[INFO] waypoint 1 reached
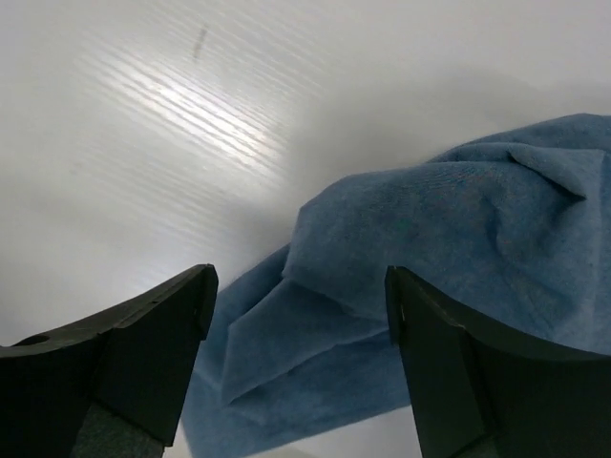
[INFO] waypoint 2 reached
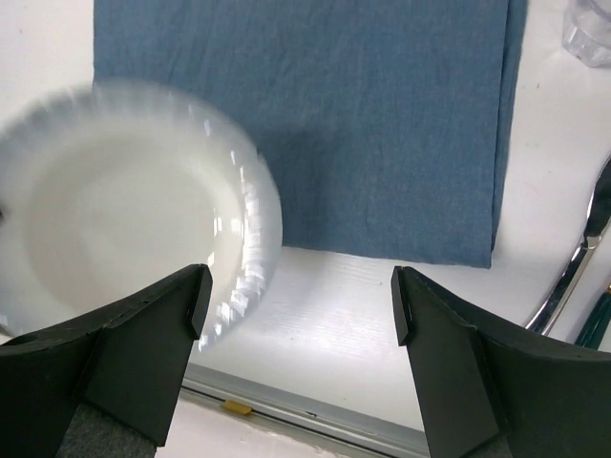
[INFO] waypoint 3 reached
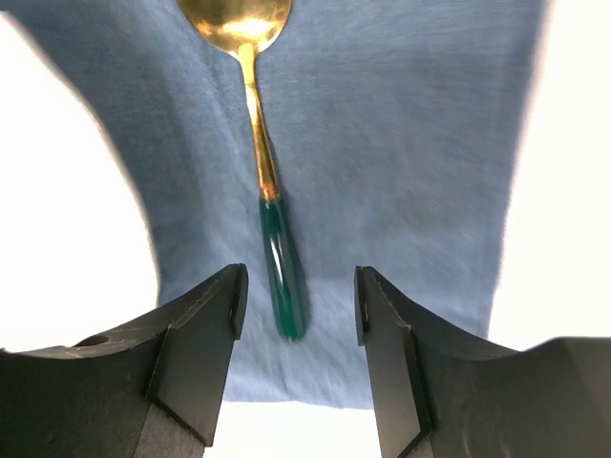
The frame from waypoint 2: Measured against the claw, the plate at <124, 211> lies left.
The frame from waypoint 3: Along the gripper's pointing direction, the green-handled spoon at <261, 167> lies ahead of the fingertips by 0.03m.
